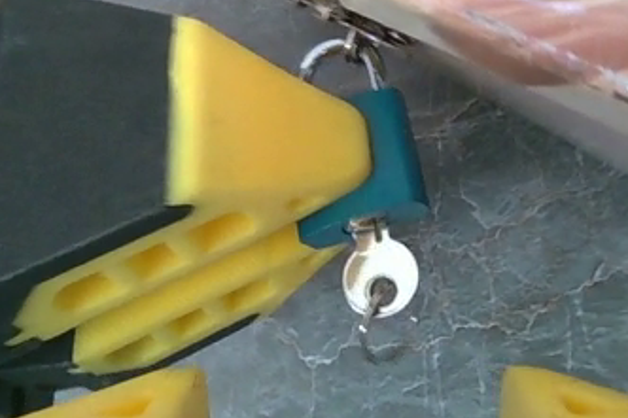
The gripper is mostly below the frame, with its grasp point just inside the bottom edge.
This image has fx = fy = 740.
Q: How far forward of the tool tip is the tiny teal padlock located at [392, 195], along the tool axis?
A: 4.5cm ahead.
